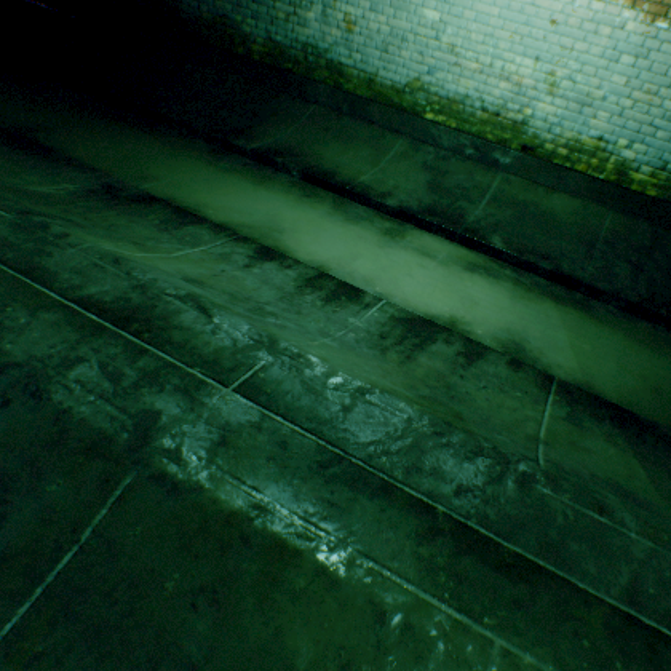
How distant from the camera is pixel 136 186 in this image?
183 inches

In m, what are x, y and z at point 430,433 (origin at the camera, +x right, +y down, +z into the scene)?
(0.41, 0.40, 2.12)

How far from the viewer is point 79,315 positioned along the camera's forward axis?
238 cm

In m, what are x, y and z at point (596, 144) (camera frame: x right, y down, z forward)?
(2.81, -2.05, 5.06)

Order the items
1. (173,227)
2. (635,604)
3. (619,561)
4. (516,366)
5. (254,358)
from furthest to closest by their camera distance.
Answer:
(173,227) > (516,366) > (254,358) > (619,561) > (635,604)

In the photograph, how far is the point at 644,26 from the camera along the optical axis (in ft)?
14.4

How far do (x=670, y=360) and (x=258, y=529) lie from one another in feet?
11.8

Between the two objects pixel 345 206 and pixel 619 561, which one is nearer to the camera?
pixel 619 561

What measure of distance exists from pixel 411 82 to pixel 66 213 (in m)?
4.11

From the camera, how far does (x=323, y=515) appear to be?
1757mm

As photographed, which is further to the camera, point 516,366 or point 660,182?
point 660,182

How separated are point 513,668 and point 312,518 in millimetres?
725

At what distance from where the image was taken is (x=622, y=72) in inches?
183

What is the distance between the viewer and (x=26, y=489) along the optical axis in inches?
73.0

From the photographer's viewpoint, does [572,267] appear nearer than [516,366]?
No

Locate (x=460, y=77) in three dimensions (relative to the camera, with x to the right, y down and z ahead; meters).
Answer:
(1.43, -2.92, 5.47)

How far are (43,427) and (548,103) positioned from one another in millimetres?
5377

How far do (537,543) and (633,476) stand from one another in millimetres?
1061

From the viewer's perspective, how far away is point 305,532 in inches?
66.9

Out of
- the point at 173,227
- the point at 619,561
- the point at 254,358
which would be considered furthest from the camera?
the point at 173,227

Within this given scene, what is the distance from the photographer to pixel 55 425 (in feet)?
6.38

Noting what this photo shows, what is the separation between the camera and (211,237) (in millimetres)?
3852

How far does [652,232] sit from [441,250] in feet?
7.64
